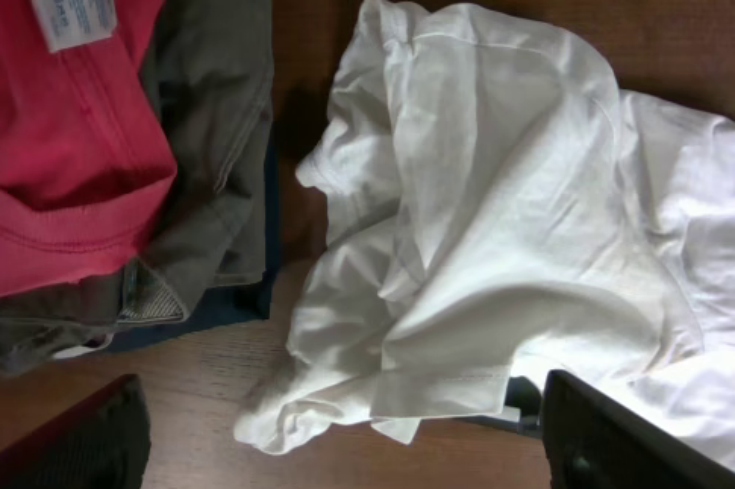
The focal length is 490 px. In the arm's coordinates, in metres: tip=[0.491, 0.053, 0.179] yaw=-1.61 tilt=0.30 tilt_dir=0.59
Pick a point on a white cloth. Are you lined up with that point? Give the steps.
White cloth: at (581, 230)
Going straight down, the gripper lands at: (401, 228)
Gap right in the image ≈ 0.080 m
Gap up in the image ≈ 0.005 m
Image right, in the arm's axes = (cos(yaw), sin(yaw)) = (cos(-1.61), sin(-1.61)) = (-0.039, -0.999)
Image up, in the arm's axes = (-sin(yaw), cos(yaw)) = (0.999, -0.039)
Move = gap right × image right + gap up × image up = 0.080 × (-0.039, -0.999) + 0.005 × (0.999, -0.039) = (0.002, -0.080) m
New position = tip + move = (0.491, 0.053) + (0.002, -0.080) = (0.493, -0.027) m
Length of the move = √(0.002² + (-0.080)²) = 0.080 m
Lined up (within 0.02 m)? 0.080 ≥ 0.02, so no
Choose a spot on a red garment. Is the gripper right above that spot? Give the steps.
Red garment: at (18, 164)
Going straight down, the gripper lands at: (401, 228)
Gap right in the image ≈ -0.144 m
Gap up in the image ≈ 0.033 m
Image right, in the arm's axes = (cos(yaw), sin(yaw)) = (cos(-1.61), sin(-1.61)) = (-0.039, -0.999)
Image up, in the arm's axes = (-sin(yaw), cos(yaw)) = (0.999, -0.039)
Move = gap right × image right + gap up × image up = -0.144 × (-0.039, -0.999) + 0.033 × (0.999, -0.039) = (0.039, 0.143) m
New position = tip + move = (0.491, 0.053) + (0.039, 0.143) = (0.530, 0.196) m
Length of the move = √(0.039² + 0.143²) = 0.148 m
Lined up (within 0.02 m)? 0.148 ≥ 0.02, so no
